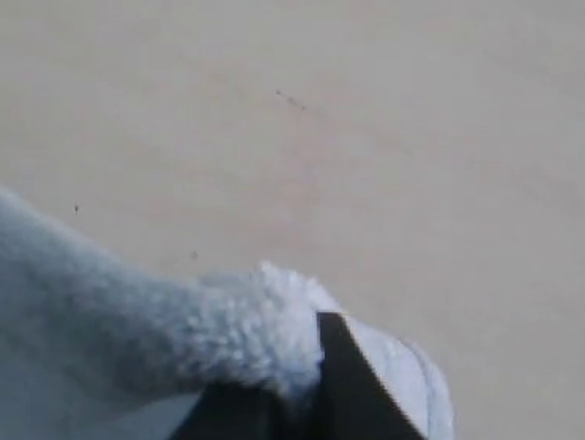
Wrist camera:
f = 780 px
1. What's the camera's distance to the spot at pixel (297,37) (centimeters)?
51.5 centimeters
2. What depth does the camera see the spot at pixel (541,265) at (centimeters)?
46.5 centimeters
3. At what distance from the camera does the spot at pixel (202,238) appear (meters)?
0.462 meters
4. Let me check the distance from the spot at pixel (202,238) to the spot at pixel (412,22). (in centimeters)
20.8 centimeters
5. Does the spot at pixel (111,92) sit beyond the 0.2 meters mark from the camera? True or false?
True
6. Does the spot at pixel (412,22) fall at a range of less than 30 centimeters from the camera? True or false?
False
